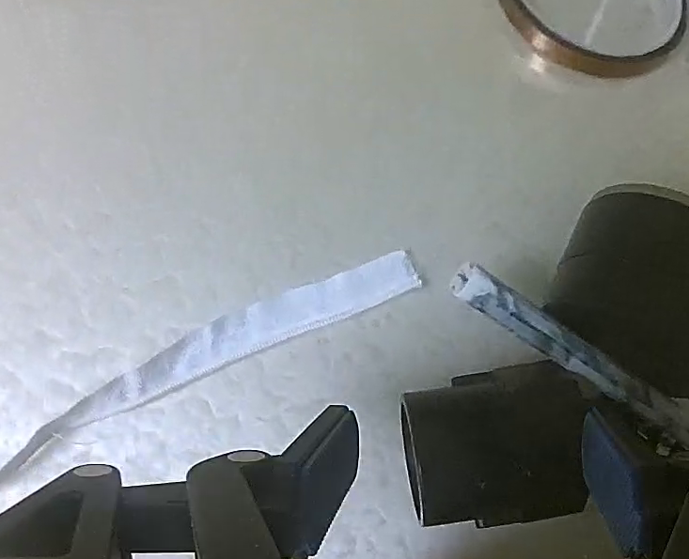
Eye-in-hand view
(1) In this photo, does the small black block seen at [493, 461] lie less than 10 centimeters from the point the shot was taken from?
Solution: no
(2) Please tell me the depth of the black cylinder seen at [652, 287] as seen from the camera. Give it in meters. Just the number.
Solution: 0.172
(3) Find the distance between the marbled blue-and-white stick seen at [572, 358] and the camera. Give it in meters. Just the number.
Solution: 0.179
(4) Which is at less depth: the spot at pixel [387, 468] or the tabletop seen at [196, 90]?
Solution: spot at pixel [387, 468]
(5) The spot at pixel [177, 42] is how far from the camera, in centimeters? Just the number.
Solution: 25.1
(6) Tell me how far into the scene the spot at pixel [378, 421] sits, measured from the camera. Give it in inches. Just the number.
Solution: 8.4
